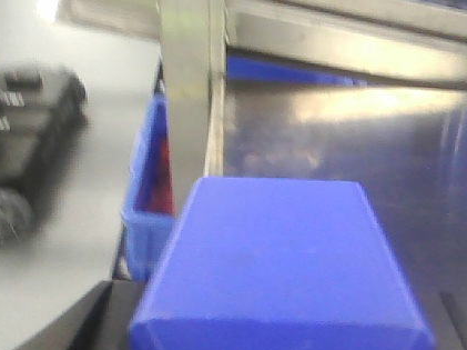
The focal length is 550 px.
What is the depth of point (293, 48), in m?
0.560
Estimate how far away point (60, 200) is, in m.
1.527
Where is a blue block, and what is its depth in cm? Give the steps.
Pixel: (283, 337)
Edges: (130, 335), (431, 339)
Size in the image = √((431 − 130)² + (339 − 335)²) = 301 px
Actual size ≈ 4.1 cm
Distance from the camera = focal length × actual size ÷ size in the image = 550 × 4.1 ÷ 301 = 7.5 cm
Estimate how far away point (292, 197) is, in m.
0.128
